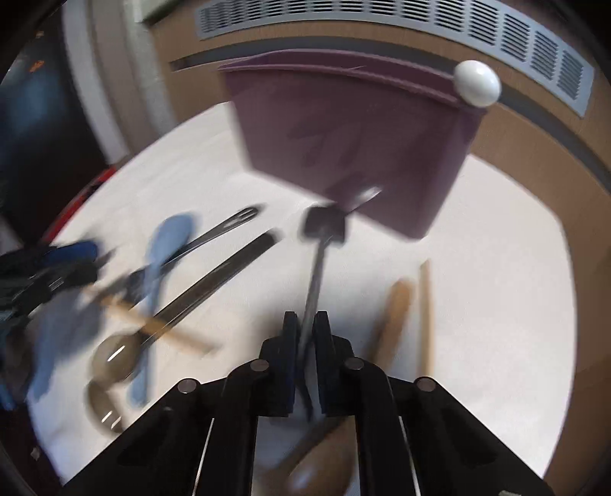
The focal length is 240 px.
What's the distance from my viewpoint to the black metal utensil at (324, 225), in inches? Roughly is fine. Not visible? Then just say "unknown".
It's roughly 6 in from the lens.
Would pixel (262, 151) be more than 3 in from the camera in this shot?
Yes
Locate a maroon utensil holder and estimate the distance from the camera (inches). Not visible? Then just say "unknown".
(354, 132), 4 in
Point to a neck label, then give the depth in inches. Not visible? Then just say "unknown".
unknown
